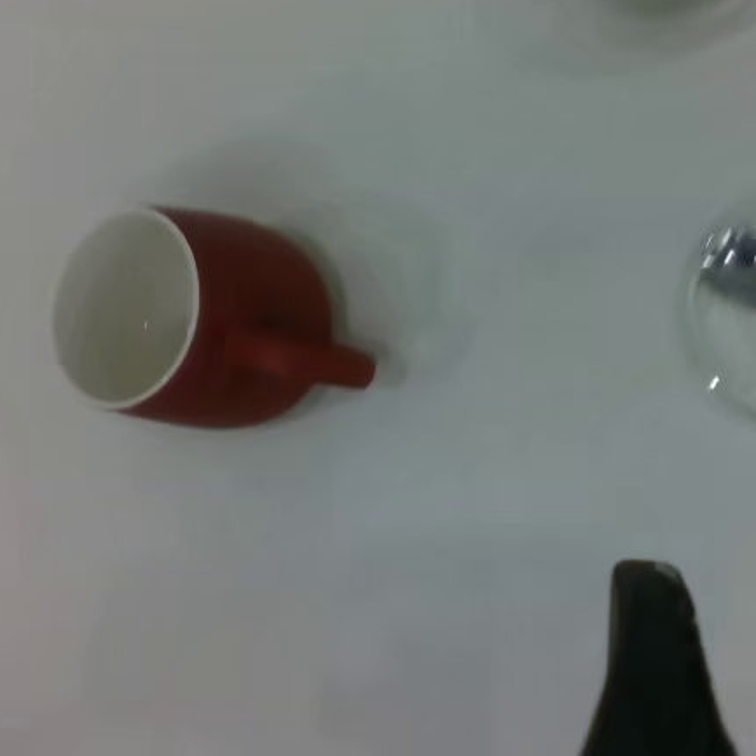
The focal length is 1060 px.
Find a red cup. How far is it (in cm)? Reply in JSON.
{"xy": [194, 318], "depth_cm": 39.3}
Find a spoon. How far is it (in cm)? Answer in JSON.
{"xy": [746, 266], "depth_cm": 38.6}
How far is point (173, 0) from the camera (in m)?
0.542
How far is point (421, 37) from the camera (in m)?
0.470
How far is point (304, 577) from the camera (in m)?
0.468
